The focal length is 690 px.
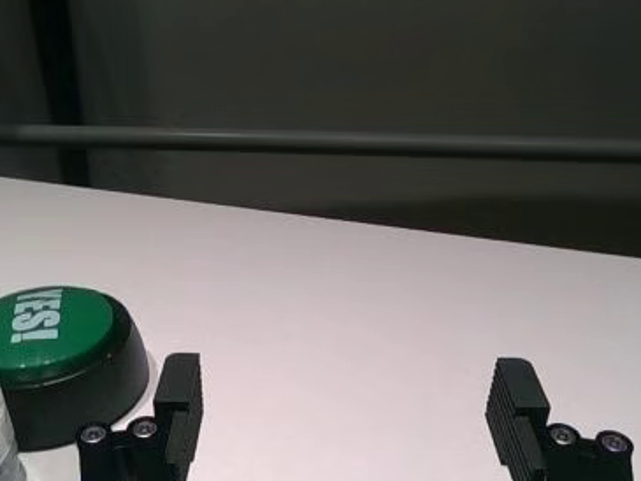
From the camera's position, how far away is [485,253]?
0.44 meters

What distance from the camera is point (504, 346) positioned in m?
0.35

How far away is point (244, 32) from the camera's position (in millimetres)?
840

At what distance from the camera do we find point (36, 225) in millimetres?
469

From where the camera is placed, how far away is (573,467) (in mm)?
135

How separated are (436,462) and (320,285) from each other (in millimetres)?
150

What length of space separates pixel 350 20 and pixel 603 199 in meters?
0.36

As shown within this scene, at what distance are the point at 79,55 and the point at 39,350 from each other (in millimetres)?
738

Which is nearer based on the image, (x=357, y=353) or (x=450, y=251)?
(x=357, y=353)

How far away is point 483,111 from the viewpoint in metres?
0.82

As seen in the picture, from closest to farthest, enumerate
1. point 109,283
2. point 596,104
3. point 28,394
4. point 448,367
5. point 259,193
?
point 28,394 → point 448,367 → point 109,283 → point 596,104 → point 259,193

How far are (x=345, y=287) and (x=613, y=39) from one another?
0.51 meters

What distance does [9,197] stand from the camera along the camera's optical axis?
0.51 meters

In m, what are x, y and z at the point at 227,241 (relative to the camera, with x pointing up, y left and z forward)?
(-0.001, 0.061, 0.452)

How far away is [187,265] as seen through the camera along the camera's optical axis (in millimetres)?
422

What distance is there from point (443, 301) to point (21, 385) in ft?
0.74

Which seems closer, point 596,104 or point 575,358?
point 575,358

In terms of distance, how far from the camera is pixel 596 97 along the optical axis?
0.78 metres

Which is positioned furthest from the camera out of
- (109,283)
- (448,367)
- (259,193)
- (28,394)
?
(259,193)

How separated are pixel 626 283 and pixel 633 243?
18.78 inches

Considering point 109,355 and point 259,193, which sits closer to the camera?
point 109,355

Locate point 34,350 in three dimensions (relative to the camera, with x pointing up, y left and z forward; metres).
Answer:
(-0.046, 0.120, 0.283)

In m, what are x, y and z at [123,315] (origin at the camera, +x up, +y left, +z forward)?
(-0.035, 0.092, 0.320)
